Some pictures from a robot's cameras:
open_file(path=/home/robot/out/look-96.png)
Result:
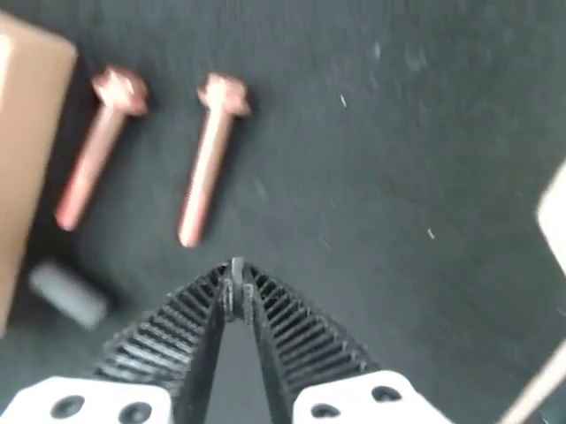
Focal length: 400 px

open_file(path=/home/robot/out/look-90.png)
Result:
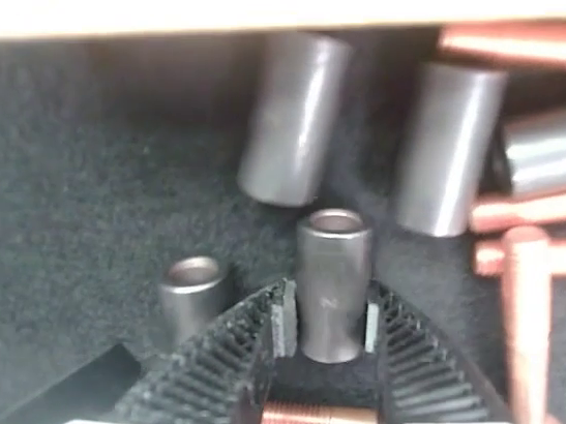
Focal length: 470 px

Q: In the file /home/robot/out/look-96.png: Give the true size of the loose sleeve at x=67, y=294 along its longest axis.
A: 3.8 centimeters.
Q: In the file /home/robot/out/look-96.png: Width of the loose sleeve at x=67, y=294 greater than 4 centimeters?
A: Nope.
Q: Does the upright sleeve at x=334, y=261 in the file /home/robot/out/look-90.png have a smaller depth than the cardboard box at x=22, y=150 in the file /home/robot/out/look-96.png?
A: Yep.
